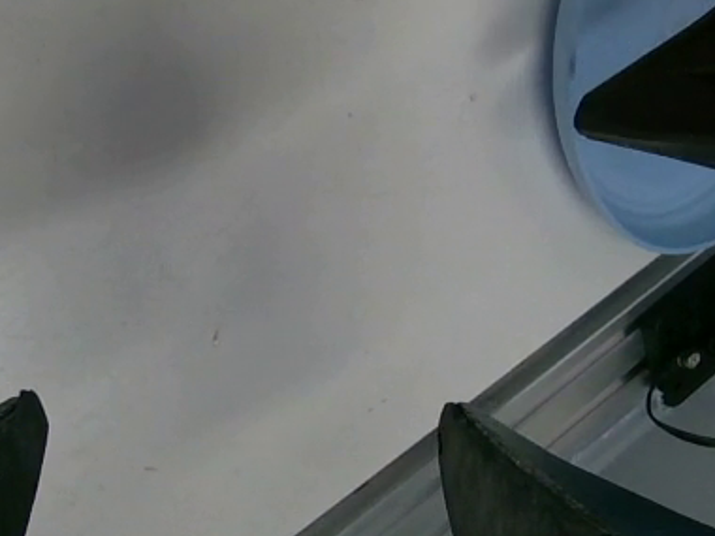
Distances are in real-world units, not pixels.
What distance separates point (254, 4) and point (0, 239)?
4.63 inches

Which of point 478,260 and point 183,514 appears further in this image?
point 478,260

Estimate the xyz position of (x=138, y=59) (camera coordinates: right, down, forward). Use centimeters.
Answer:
(-7.2, -6.9, 24.1)

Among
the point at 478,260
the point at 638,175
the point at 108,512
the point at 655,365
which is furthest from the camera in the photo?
the point at 655,365

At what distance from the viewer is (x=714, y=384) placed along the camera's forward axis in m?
0.49

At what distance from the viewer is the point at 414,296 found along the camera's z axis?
1.089 ft

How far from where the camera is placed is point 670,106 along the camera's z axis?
0.25 metres

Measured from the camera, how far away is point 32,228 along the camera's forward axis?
0.23m

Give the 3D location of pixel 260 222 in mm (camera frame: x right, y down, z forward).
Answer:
(-37, -17, 280)

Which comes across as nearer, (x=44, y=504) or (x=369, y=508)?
(x=44, y=504)

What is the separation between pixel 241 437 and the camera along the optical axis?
0.982ft

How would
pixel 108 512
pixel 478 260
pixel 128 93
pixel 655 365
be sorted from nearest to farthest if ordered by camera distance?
pixel 128 93
pixel 108 512
pixel 478 260
pixel 655 365

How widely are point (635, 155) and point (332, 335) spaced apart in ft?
0.59

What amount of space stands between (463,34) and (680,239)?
166mm

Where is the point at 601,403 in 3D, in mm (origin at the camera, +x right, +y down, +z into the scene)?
(135, 76, 425)

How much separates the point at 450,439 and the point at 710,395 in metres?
0.40

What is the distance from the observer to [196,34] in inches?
9.84

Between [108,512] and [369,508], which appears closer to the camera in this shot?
[108,512]

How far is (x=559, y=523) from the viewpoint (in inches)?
3.50

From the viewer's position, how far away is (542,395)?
396mm

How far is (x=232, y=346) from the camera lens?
0.940 ft

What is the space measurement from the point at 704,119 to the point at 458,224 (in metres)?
0.12

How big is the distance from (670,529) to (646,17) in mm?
327
